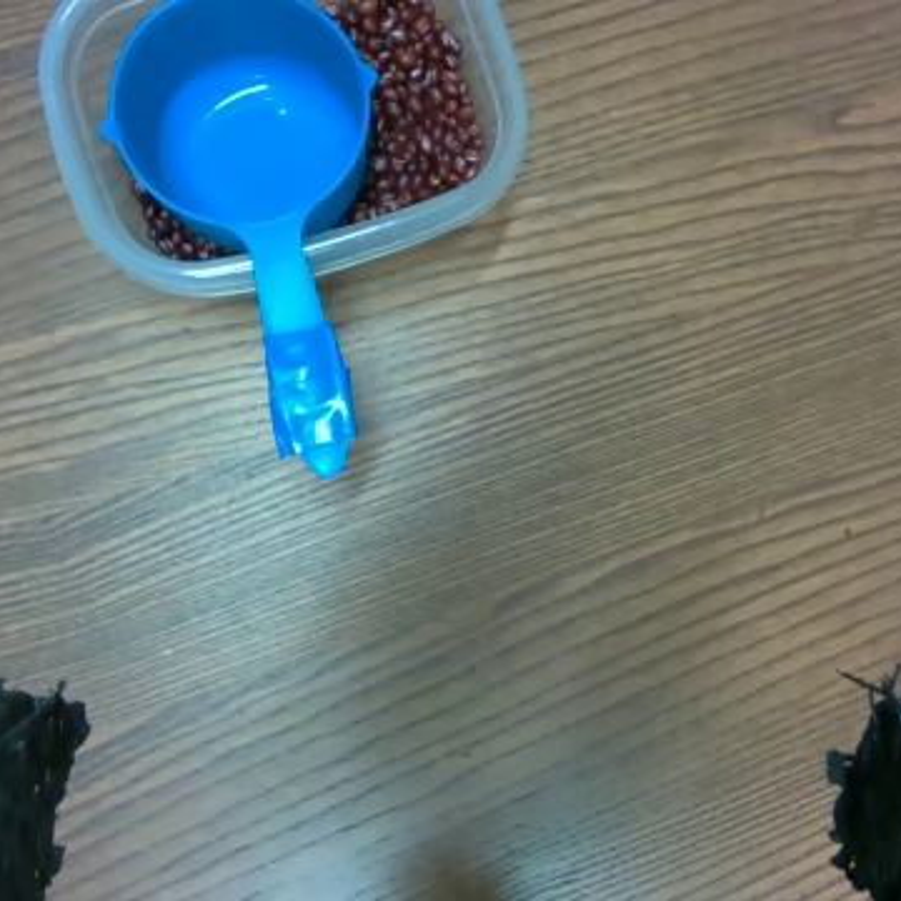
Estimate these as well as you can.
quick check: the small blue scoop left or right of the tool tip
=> Left
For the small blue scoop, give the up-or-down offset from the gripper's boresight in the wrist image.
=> Up 0.071 m
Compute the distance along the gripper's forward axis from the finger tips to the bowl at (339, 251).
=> 0.216 m
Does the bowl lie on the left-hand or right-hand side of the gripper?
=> Left
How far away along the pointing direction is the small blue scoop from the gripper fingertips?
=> 0.278 m
